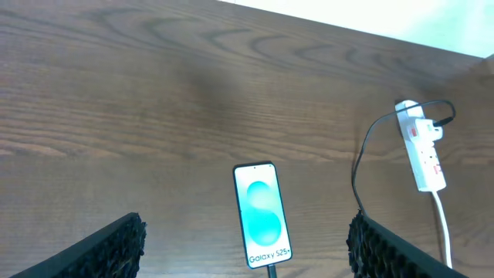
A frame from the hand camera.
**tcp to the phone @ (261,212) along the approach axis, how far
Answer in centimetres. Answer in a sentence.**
The remaining forward travel before the fingers are even with the phone @ (261,212) is 24.1 cm.

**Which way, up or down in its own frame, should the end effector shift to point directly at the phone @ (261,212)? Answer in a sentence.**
To aim directly at the phone @ (261,212), the end effector must shift, in its own frame, down.

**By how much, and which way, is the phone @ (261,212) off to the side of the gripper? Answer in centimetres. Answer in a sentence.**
The arm's lateral step to align the jaws with the phone @ (261,212) is 2.0 cm to the right.

